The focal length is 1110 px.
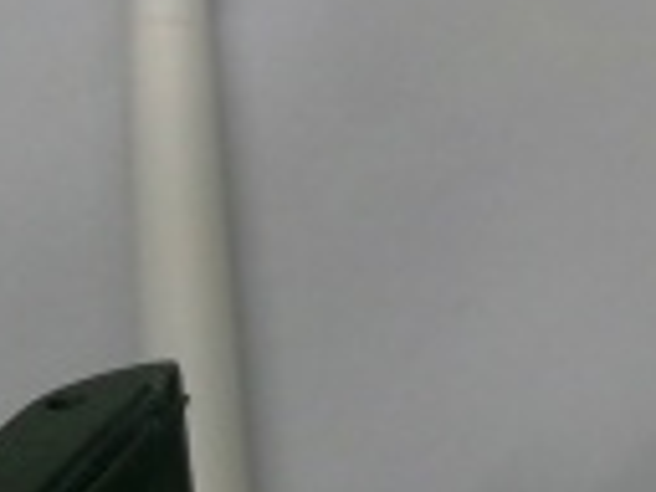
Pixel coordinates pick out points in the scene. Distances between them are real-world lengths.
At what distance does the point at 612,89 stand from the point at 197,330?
0.243 feet

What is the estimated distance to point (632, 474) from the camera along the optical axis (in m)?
0.139

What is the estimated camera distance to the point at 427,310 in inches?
6.19

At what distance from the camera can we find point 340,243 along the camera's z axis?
0.543 feet

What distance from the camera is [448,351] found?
15.3 cm

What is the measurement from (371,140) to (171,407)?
92mm

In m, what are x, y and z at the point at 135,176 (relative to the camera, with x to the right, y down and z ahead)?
(-0.027, -0.010, 0.170)

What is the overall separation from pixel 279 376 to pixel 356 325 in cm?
1.3

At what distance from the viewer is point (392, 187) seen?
0.169 m

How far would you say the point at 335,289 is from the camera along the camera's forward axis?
161mm

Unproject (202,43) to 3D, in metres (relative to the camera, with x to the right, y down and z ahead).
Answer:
(-0.018, -0.031, 0.180)

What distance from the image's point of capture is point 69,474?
7.7 cm

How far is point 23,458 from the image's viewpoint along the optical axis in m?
0.080

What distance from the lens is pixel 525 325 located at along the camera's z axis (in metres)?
0.153

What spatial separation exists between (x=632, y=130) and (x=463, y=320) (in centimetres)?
4.2

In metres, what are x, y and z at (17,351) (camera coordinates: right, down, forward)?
(-0.042, 0.015, 0.164)

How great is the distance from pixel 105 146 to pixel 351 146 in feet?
0.124
